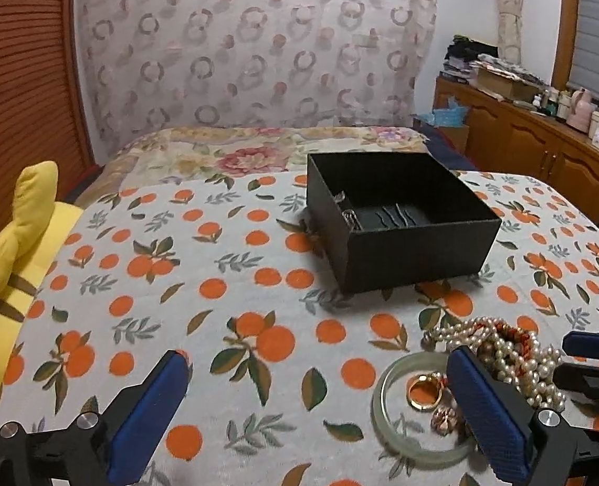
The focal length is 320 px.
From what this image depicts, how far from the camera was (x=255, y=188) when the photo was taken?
14.02 inches

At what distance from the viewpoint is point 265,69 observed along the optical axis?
1.838 m

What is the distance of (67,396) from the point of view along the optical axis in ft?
0.494

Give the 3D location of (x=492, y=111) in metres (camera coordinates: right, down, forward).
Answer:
(1.103, -0.788, 1.523)

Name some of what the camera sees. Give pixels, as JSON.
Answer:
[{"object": "pale green bangle", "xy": [418, 410]}, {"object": "black box", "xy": [402, 218]}]

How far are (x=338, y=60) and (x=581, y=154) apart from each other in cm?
154.3

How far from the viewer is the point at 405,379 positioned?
0.174m

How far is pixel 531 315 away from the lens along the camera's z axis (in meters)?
0.207

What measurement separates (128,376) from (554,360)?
0.892 ft

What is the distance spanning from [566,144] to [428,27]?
127.1cm

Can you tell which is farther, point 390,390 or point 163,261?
point 163,261

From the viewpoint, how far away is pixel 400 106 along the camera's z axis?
2.066m

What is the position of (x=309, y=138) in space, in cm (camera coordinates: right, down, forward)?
(3.9, -44.1, 131.2)

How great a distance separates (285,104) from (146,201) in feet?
6.152

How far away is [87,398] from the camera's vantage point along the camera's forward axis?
0.499 ft

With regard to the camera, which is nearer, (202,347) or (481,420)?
(481,420)

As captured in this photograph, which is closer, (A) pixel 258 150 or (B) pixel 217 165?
(B) pixel 217 165

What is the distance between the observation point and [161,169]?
1.017 metres
